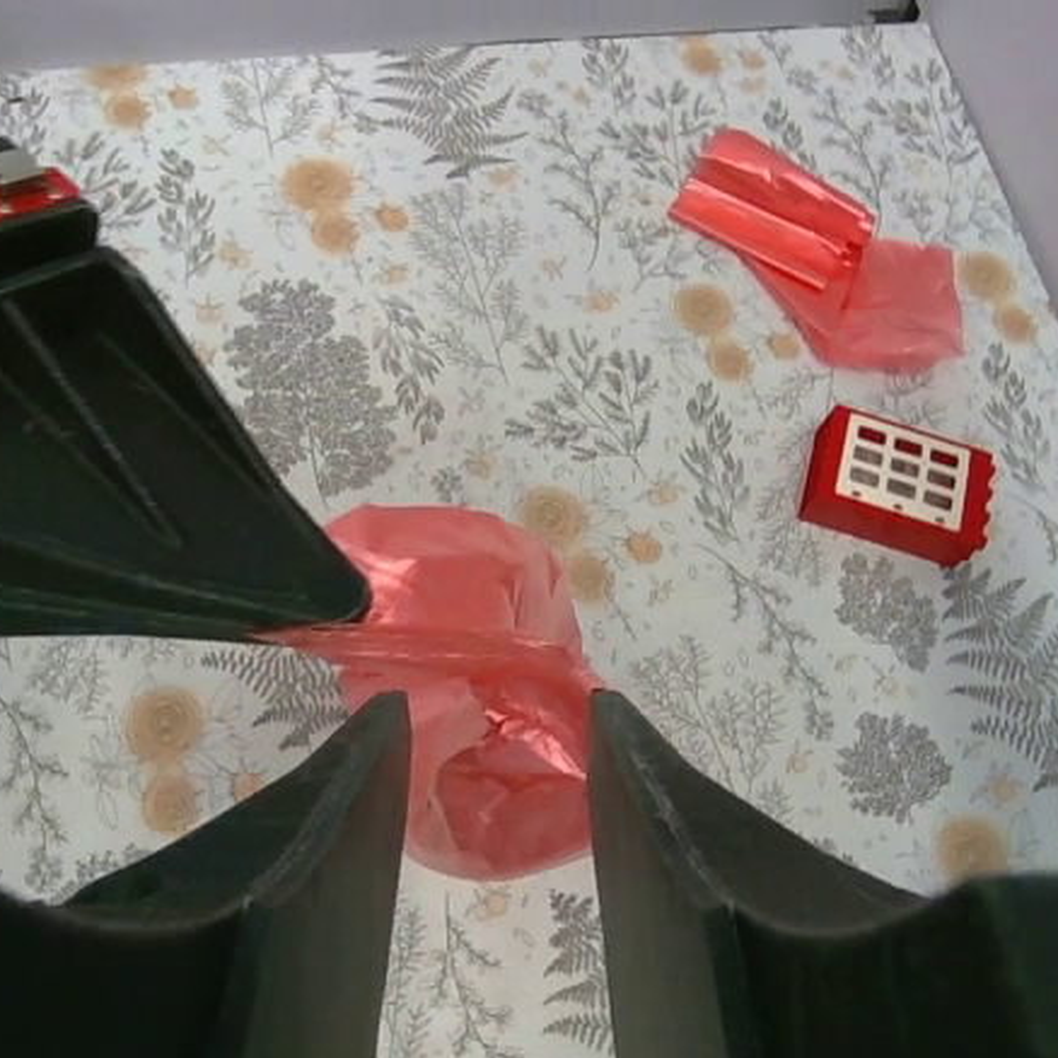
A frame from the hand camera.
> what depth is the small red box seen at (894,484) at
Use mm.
about 535 millimeters
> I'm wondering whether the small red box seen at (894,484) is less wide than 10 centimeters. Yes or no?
yes
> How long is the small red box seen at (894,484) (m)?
about 0.103 meters
